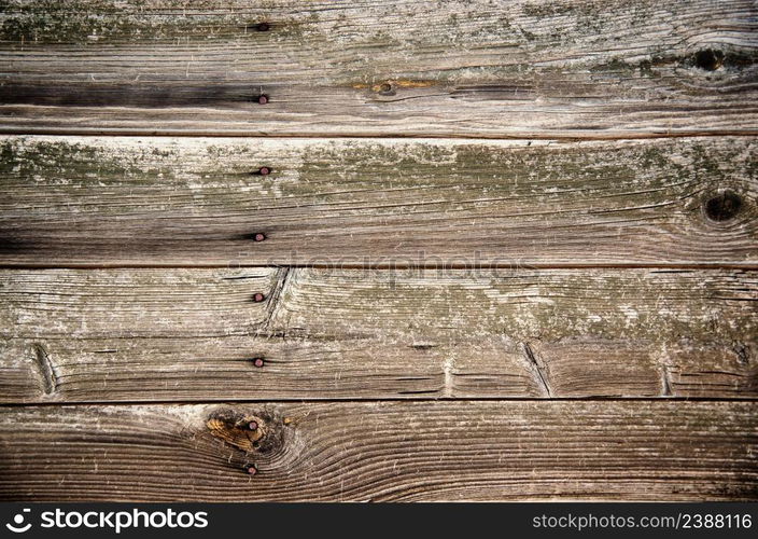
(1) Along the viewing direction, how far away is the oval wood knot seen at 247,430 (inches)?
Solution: ~33 in.
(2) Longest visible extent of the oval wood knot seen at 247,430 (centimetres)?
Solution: ~8 cm.
